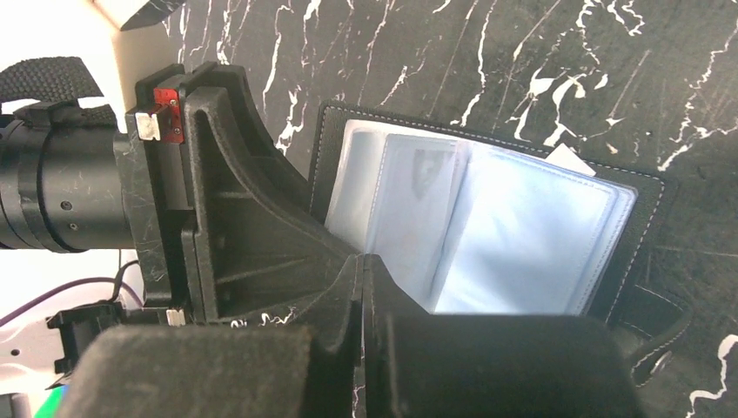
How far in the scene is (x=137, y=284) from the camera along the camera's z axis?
0.518 metres

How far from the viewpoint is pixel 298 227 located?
6.42 inches

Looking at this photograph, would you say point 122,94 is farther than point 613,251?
No

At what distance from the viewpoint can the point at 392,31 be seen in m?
0.219

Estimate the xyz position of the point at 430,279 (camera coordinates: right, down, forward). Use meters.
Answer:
(0.033, 0.036, 0.204)

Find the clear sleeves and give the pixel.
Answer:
[531, 236]

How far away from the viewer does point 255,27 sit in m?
0.318

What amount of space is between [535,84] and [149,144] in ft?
0.517

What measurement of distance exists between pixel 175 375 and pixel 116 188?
5.49 inches

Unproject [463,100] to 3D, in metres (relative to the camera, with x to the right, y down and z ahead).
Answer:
(0.048, -0.057, 0.192)

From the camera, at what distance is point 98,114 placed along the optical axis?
153 millimetres

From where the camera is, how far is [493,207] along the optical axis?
0.589ft

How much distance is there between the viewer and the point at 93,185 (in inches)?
5.55

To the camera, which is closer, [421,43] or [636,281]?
[636,281]

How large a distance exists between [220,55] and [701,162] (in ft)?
1.237

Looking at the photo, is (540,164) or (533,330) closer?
(533,330)

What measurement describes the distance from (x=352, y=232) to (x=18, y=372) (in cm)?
39.7

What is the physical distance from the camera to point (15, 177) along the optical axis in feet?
0.449
